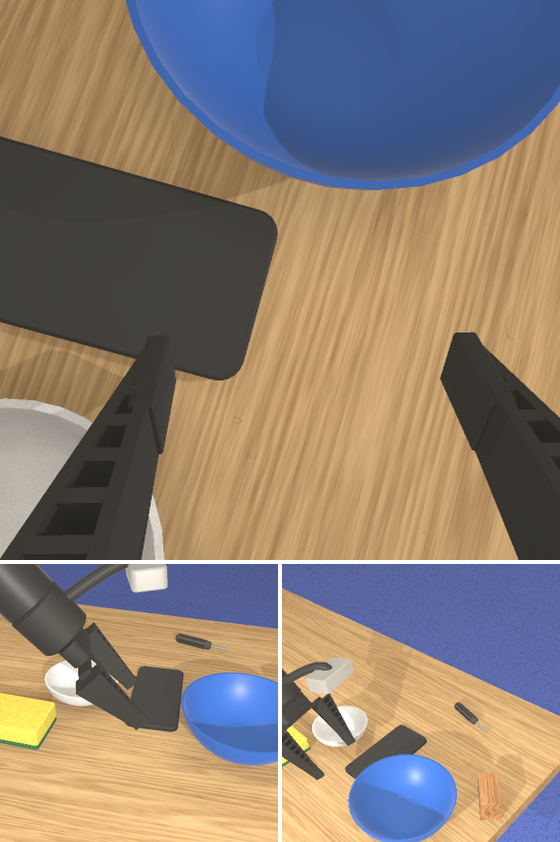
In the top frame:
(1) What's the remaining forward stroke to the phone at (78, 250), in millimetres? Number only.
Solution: 60
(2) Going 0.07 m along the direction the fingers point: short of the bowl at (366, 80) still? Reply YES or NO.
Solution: YES
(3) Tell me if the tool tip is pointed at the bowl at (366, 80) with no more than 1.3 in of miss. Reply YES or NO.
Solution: NO
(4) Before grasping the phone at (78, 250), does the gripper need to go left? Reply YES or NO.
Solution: YES
